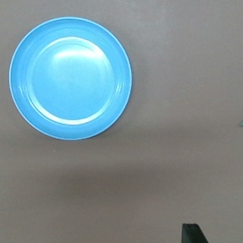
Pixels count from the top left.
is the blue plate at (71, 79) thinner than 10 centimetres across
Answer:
no
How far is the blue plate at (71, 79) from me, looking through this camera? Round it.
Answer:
The blue plate at (71, 79) sits about 0.54 metres away.
